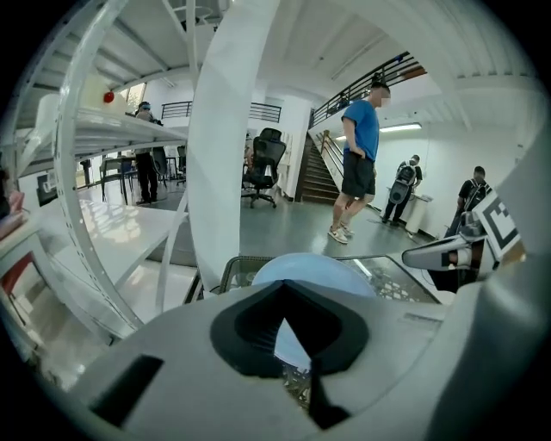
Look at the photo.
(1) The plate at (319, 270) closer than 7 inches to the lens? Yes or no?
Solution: no
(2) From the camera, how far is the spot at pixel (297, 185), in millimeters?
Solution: 2508
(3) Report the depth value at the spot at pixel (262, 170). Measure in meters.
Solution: 1.743
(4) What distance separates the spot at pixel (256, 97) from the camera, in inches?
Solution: 171.8
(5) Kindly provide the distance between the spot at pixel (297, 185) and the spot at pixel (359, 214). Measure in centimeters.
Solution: 146.9
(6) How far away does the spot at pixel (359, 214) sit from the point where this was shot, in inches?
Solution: 98.8
